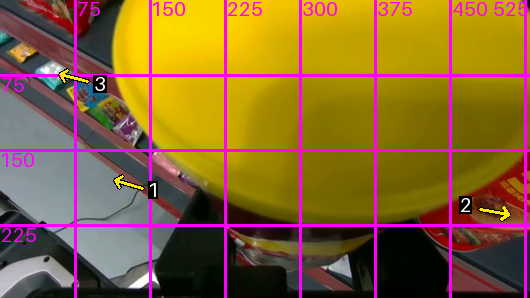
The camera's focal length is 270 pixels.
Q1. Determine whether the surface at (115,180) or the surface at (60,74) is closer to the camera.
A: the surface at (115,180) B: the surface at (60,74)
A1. B

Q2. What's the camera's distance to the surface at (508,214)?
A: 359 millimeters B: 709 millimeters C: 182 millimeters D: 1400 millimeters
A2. C

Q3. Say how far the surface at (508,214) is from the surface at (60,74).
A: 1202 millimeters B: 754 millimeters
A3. A

